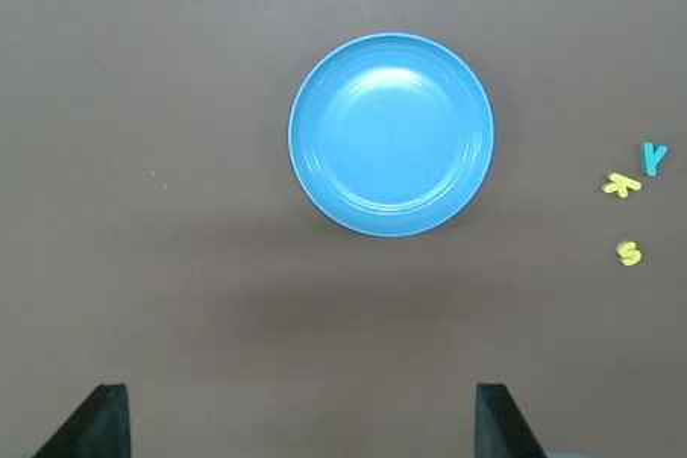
The straight-line distance between the gripper tips and the blue plate located at (392, 131) is 437 mm.
